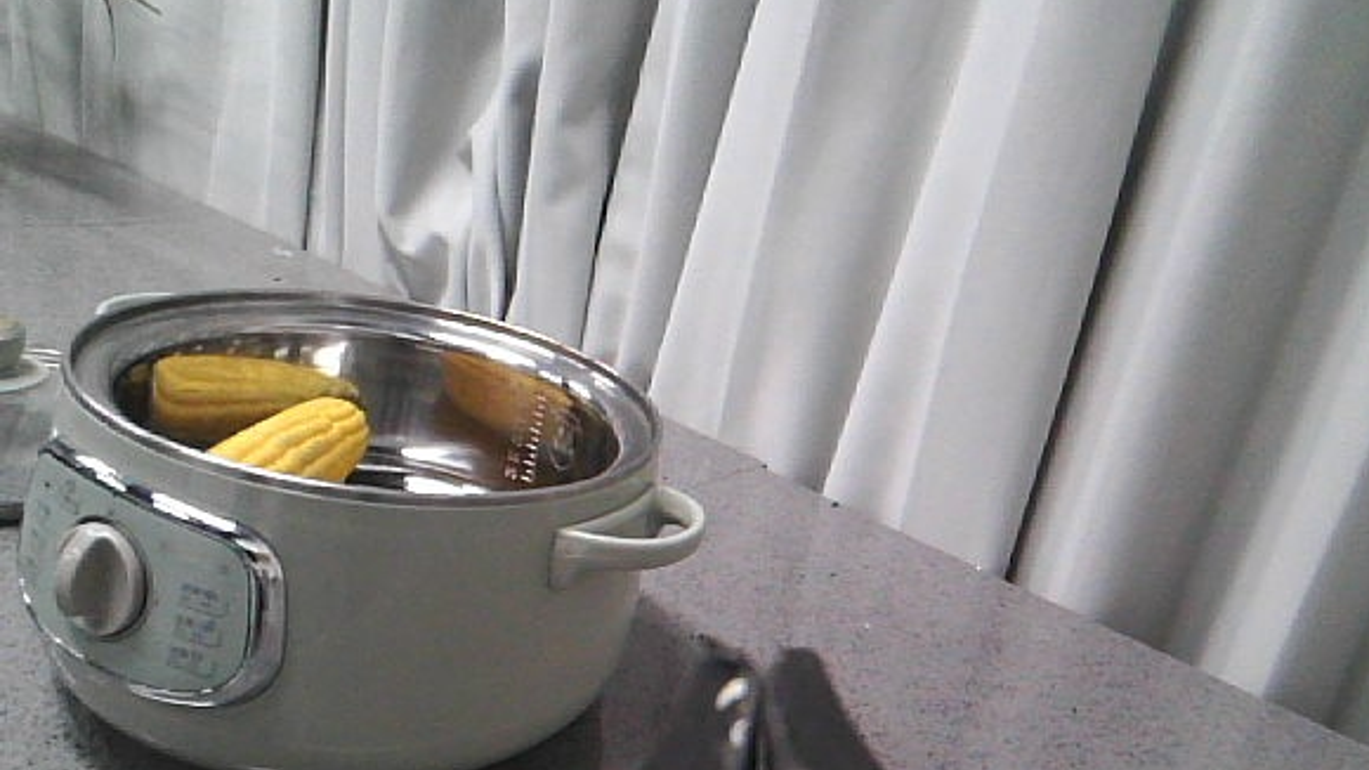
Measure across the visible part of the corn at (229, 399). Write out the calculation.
True size: about 10.1 cm
Edge pixels: (152, 399), (357, 399)
Size in the image = 357 - 152 = 205 px
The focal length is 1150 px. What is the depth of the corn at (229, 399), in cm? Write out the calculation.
Depth = focal length * true size / size in the image = 1150 * 10.1 / 205 = 56.7 cm
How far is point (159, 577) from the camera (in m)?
0.393
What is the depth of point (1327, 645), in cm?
71.5
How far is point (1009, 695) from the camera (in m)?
0.646
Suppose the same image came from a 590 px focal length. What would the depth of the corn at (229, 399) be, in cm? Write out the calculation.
Depth = focal length * true size / size in the image = 590 * 10.1 / 205 = 29.1 cm
